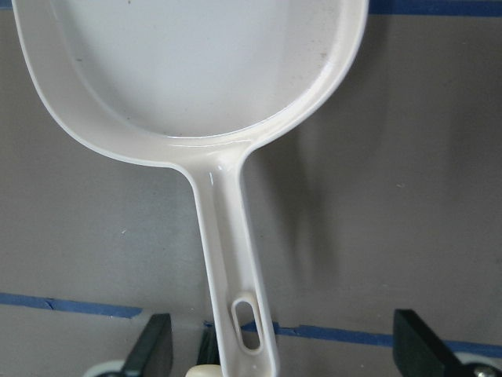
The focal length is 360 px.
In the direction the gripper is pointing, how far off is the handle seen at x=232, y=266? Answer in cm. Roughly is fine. 5 cm
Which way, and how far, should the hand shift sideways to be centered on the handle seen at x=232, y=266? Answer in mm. 24 mm to the left
